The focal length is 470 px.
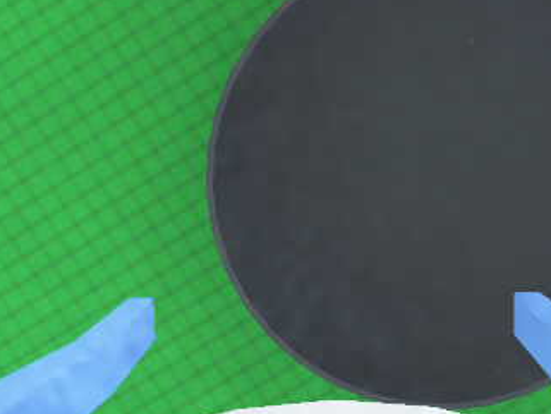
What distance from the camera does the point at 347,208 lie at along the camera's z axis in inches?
9.94

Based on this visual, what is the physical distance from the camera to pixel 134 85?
0.835ft

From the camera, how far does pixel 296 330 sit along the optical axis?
223 mm

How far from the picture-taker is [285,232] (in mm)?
241

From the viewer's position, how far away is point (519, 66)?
215mm

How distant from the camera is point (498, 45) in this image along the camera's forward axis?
21.3 cm

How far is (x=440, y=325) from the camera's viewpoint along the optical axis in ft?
0.79
